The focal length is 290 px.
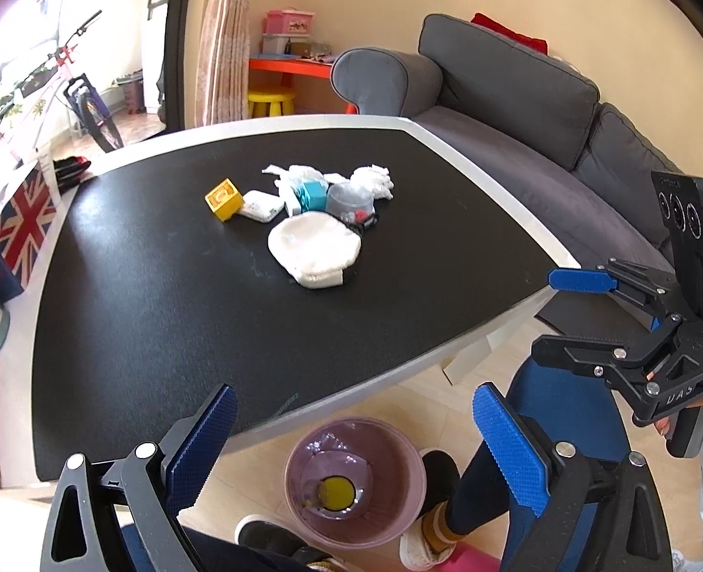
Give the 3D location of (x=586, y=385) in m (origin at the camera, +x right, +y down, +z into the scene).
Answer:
(0.247, 0.098, 0.220)

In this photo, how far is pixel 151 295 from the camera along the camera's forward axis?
210mm

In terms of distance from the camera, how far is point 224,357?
191 mm

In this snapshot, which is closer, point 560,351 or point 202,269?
point 560,351

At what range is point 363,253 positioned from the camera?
28.6 cm

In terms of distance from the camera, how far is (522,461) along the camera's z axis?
0.210 ft

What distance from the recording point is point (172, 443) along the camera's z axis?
0.067 m

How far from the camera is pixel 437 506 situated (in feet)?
1.334

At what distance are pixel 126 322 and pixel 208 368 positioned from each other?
0.090m

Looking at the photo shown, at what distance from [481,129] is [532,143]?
0.950 feet

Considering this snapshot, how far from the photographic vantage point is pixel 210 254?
25.1 centimetres

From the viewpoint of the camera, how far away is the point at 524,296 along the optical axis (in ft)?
0.973

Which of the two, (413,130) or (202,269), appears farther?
(413,130)

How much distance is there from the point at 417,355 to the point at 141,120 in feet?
8.149

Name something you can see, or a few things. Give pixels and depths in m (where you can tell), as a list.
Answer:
- patterned curtain (223, 50)
- yellow stool (271, 100): 1.205 m

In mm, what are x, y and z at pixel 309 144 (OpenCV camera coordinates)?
(-69, -231, 437)

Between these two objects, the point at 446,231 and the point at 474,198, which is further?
the point at 474,198

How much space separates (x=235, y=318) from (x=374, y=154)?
1.190 feet
